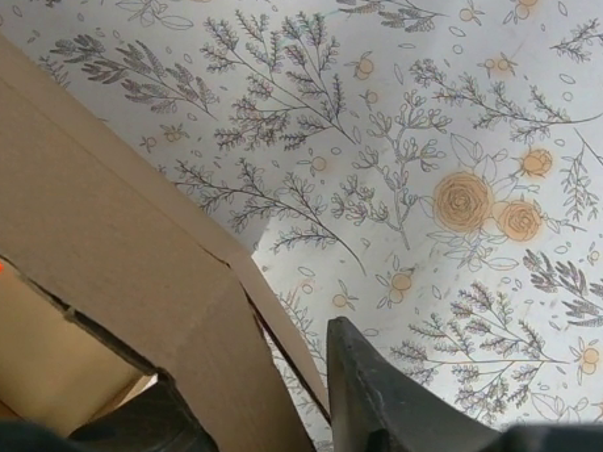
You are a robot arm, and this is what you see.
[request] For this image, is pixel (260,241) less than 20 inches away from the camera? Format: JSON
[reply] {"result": true}
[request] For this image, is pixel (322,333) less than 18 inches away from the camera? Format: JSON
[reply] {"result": true}
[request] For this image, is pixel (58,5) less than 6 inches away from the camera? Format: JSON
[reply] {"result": false}
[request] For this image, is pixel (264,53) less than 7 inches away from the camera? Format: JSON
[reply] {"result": false}
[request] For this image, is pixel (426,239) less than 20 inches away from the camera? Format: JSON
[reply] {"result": true}
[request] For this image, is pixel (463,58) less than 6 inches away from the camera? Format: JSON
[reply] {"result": false}
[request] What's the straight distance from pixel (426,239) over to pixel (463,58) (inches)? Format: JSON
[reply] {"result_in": 4.7}
